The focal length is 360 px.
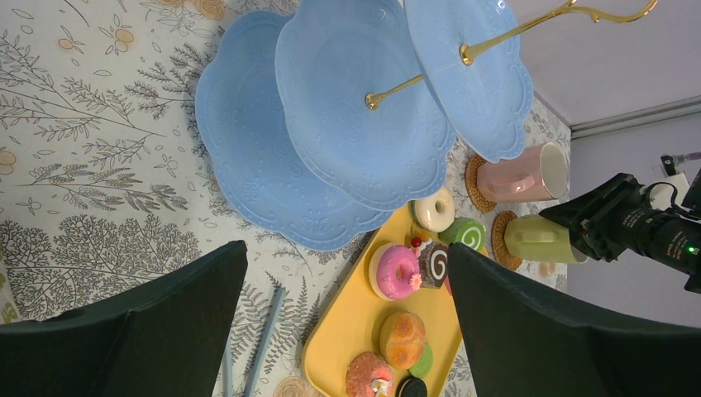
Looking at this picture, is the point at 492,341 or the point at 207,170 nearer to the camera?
the point at 492,341

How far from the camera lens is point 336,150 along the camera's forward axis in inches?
11.39

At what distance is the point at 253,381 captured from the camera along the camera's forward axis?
1.085 feet

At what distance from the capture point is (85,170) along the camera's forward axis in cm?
27.3

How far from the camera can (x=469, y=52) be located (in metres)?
0.239

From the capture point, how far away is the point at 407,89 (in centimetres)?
35.2

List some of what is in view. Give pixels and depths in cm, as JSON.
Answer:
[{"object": "pink doughnut", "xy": [396, 271], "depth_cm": 41.7}, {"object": "orange bun", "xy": [402, 337], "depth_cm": 40.8}, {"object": "stand", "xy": [322, 223], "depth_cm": 38.9}]

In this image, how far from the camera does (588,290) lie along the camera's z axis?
784mm

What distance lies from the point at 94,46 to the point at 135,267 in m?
0.182

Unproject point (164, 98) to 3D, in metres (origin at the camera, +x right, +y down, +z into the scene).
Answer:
(-0.167, -0.092, 0.312)

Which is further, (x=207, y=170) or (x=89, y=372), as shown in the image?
(x=207, y=170)

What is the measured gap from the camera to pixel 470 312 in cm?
12.0

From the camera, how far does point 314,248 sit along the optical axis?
361mm

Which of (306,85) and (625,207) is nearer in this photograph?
(306,85)

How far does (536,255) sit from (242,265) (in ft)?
1.793

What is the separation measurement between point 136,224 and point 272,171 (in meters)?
0.130

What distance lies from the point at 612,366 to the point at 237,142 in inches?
13.13

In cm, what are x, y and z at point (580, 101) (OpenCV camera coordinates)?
(52.0, -23.0, 80.0)
